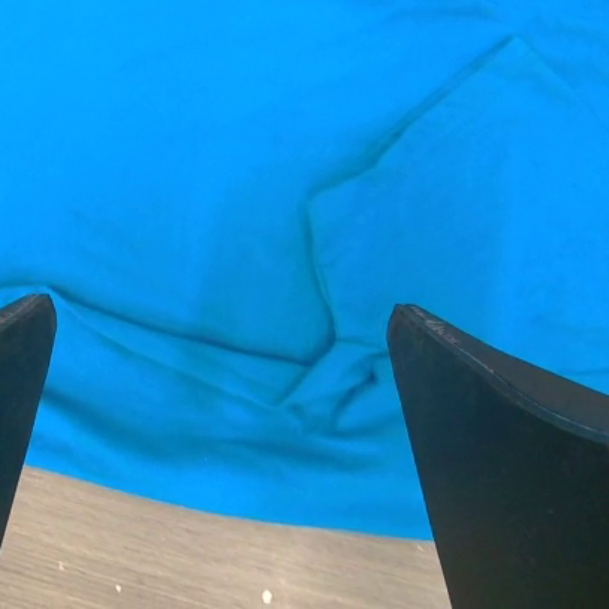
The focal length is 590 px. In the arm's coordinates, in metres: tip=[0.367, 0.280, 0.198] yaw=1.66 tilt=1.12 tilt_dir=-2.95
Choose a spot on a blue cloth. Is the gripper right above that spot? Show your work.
Blue cloth: pixel (237, 151)
Going straight down, the gripper lands at: (287, 358)
Gap right in the picture ≈ -0.027 m
Gap up in the picture ≈ 0.119 m
Picture right, in the arm's axes = (cos(yaw), sin(yaw)) = (cos(1.66), sin(1.66)) = (-0.089, 0.996)
Picture up, in the arm's axes = (-sin(yaw), cos(yaw)) = (-0.996, -0.089)
Move = gap right × picture right + gap up × picture up = -0.027 × (-0.089, 0.996) + 0.119 × (-0.996, -0.089) = (-0.116, -0.037) m
New position = tip + move = (0.367, 0.280) + (-0.116, -0.037) = (0.251, 0.243) m
Length of the move = √((-0.116)² + (-0.037)²) = 0.122 m
Lined up (within 0.02 m)? 0.122 ≥ 0.02, so no
